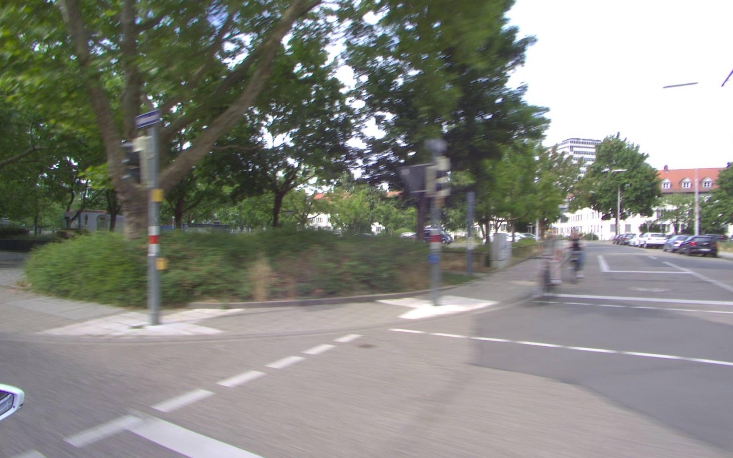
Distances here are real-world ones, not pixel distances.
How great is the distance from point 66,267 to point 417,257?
8658mm

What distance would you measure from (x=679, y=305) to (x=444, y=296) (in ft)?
17.3

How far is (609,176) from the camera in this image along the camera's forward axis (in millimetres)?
71752

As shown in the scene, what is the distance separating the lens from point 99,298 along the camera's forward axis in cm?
864

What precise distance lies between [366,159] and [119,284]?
13.2 meters

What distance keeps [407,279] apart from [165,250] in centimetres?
577

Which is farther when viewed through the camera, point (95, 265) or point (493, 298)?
point (493, 298)

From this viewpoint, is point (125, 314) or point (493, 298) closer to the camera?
point (125, 314)

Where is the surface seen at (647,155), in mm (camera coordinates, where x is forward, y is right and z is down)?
(67610, 48609, -12164)

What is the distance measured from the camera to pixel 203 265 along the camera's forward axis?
8.83 metres

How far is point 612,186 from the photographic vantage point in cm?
7093

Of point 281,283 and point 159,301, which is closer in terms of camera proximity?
point 159,301

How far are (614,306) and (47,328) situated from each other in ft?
36.8

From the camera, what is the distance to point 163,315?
7614mm

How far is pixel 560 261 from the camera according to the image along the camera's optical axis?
9.57m

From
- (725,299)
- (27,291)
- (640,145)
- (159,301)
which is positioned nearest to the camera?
(159,301)

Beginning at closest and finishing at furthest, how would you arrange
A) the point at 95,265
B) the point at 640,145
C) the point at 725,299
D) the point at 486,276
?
the point at 95,265 → the point at 725,299 → the point at 486,276 → the point at 640,145

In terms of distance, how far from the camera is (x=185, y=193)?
2472 centimetres

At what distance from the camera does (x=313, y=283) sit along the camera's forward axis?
8.92 metres

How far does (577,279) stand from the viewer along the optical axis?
42.1 feet

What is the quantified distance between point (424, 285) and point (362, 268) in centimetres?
209

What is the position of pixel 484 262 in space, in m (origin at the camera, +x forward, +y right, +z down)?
(17.11, 5.19, 1.42)

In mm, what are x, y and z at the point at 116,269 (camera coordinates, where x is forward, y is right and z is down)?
(8289, -5229, 824)
